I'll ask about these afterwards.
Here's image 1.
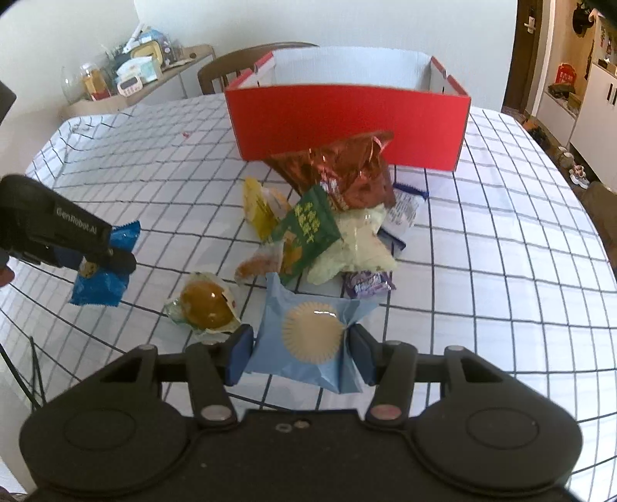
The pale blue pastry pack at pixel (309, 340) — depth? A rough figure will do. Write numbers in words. Thirteen centimetres
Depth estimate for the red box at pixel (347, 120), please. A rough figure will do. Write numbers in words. Twenty-nine centimetres
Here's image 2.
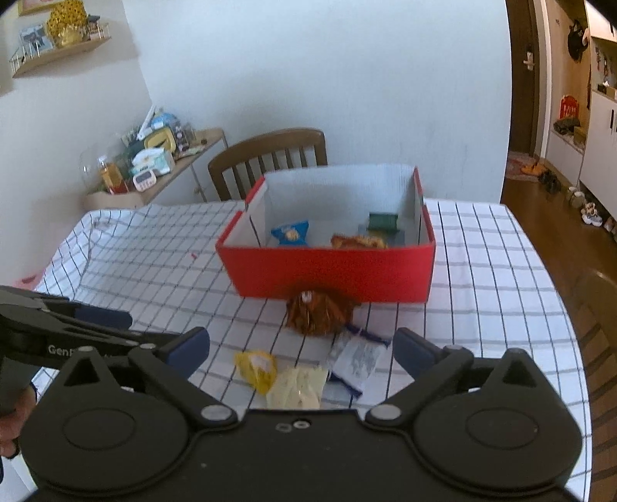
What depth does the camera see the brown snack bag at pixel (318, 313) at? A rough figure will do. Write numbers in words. Thirty-five centimetres
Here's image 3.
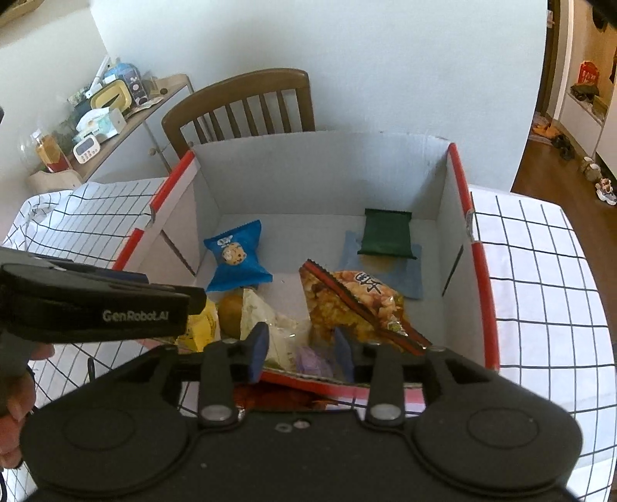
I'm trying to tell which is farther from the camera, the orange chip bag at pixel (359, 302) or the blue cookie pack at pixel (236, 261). The blue cookie pack
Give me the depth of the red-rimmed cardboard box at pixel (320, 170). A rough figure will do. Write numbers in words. Twenty-nine centimetres
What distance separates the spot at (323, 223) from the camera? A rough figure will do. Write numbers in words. Thirty-three centimetres
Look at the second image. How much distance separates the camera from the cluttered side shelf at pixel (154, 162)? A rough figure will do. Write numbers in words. Ninety centimetres
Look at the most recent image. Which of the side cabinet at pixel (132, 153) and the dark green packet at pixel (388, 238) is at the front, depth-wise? The dark green packet
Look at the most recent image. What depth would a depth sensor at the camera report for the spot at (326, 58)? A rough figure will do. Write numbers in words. Seventy-seven centimetres
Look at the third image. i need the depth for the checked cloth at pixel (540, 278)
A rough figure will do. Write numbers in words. Twenty-four centimetres
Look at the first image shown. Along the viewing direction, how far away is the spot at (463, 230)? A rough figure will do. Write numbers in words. Twenty-six centimetres
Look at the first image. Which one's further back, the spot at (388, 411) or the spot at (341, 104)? The spot at (341, 104)
